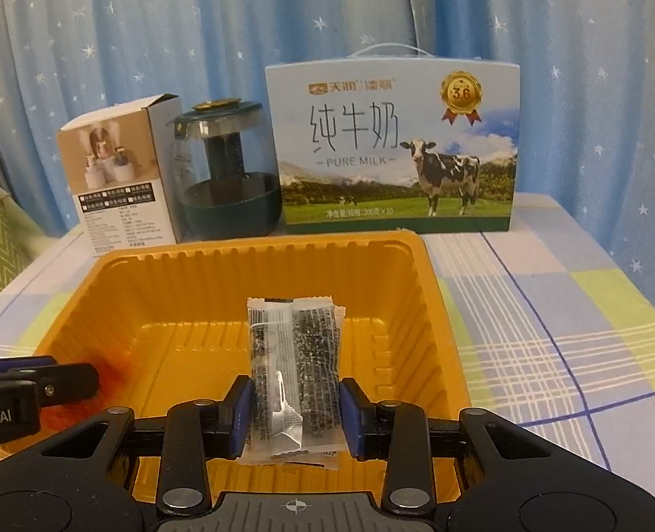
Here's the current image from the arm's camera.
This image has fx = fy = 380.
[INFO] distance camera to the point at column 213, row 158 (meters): 0.41
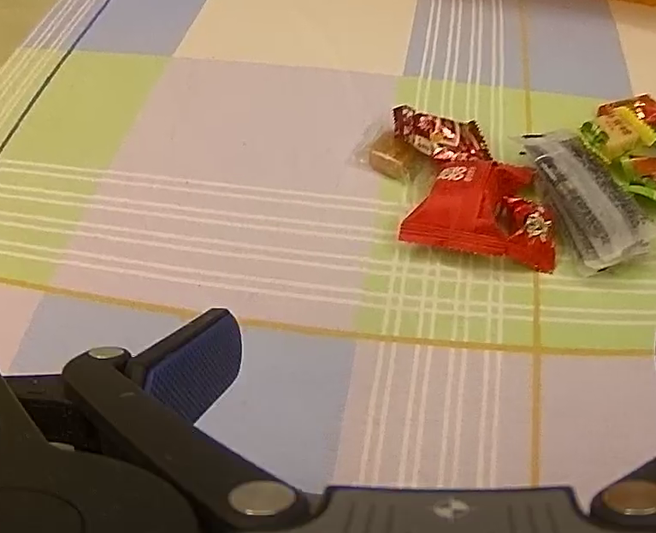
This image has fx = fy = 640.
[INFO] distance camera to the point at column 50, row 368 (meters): 0.27
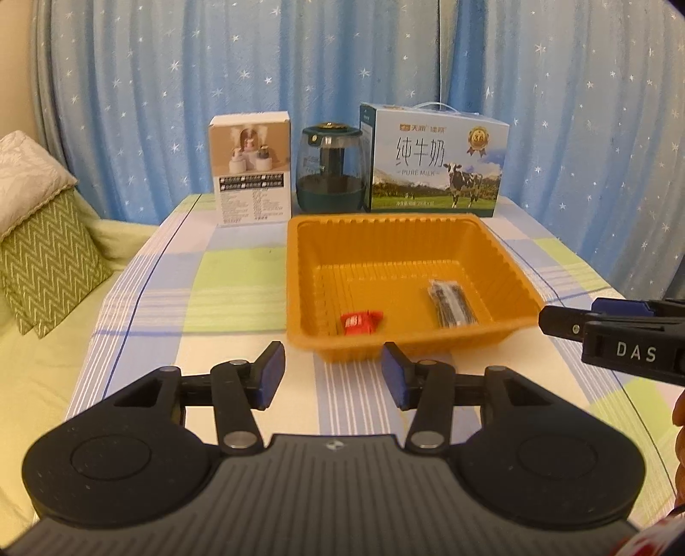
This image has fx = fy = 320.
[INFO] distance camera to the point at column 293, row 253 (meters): 0.35
